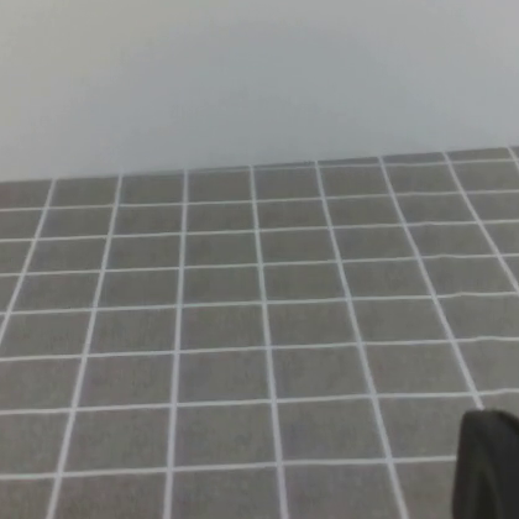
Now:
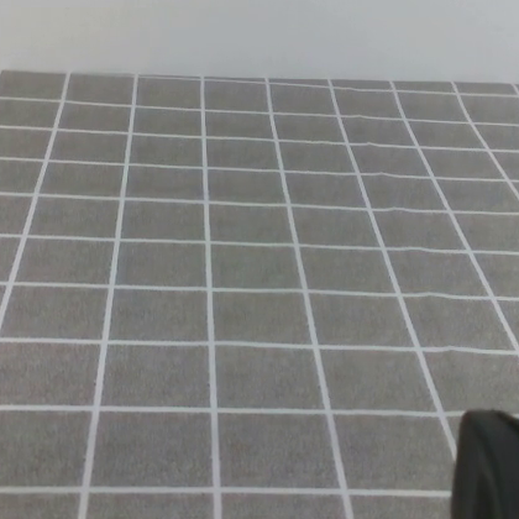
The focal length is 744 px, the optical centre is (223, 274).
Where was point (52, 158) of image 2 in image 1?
[109, 268]
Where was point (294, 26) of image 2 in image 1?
[340, 109]
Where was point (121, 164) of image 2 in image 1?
[177, 268]
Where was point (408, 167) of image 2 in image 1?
[472, 245]
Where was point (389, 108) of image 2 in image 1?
[445, 181]
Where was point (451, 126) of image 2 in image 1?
[512, 196]
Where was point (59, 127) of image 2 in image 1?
[114, 234]
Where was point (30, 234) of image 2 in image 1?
[91, 352]
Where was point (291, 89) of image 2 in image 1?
[341, 170]
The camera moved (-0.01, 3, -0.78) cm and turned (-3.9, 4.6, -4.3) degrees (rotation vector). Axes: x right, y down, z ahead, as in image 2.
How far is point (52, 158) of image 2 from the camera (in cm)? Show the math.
Match in image 1: (109, 268)
Lens distortion: small
With the camera's turn undone = (109, 268) rotated by (3.9, -4.6, 4.3) degrees = (49, 206)
Disparity in y = 206 − 158 = 48 px
Pixels from centre = 206 − 274 = -68 px
Depth = (focal length × move down − pixels from centre × move ahead) / disparity = (744 × 3 − (-68) × (-0.78)) / 48 = (2232 − 53.04) / 48 = 2178.96 / 48 = 45.4 cm
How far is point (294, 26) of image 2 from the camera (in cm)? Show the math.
Match in image 1: (340, 109)
Lens distortion: small
With the camera's turn undone = (340, 109) rotated by (3.9, -4.6, 4.3) degrees = (295, 64)
Disparity in y = 64 − 26 = 38 px
Pixels from centre = 64 − 274 = -210 px
Depth = (focal length × move down − pixels from centre × move ahead) / disparity = (744 × 3 − (-210) × (-0.78)) / 38 = (2232 − 163.8) / 38 = 2068.2 / 38 = 54.4 cm
